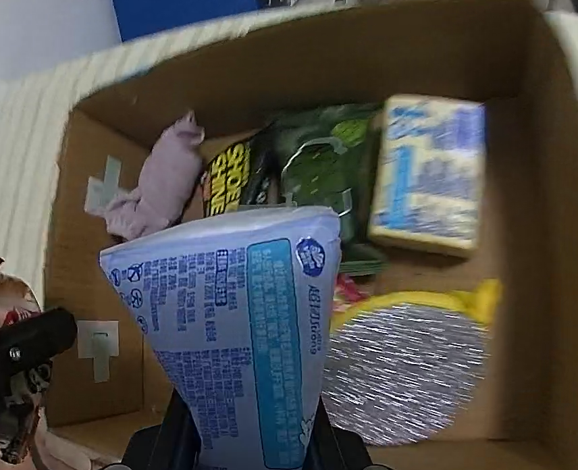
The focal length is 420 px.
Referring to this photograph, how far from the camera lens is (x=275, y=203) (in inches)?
10.58

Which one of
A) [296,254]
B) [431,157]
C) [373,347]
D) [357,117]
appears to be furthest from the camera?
[357,117]

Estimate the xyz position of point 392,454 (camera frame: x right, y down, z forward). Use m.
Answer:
(0.065, 0.127, 0.218)

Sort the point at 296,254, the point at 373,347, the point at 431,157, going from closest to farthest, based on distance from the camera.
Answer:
the point at 296,254 → the point at 373,347 → the point at 431,157

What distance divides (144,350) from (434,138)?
27.7 cm

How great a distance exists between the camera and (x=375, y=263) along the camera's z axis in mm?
254

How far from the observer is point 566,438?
0.173 m

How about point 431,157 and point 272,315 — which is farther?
point 431,157

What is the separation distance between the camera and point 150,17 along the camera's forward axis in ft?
2.387

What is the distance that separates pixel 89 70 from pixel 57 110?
6.7cm

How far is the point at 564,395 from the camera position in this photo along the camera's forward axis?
7.47 inches

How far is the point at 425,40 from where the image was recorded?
0.715ft

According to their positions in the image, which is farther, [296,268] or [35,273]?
[35,273]

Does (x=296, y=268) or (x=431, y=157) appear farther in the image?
(x=431, y=157)

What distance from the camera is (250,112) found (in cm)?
30.5

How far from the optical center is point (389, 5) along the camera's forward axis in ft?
0.650

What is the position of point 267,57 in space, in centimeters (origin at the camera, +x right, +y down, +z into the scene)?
(-1.2, -11.4, 25.0)

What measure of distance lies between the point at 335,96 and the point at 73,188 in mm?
203

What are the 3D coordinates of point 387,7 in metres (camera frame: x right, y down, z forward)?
(0.056, -0.125, 0.200)

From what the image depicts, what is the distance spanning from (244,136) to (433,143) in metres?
0.157

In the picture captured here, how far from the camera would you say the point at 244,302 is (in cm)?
7.9

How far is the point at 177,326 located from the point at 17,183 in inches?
20.25

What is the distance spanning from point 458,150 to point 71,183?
26.4 centimetres
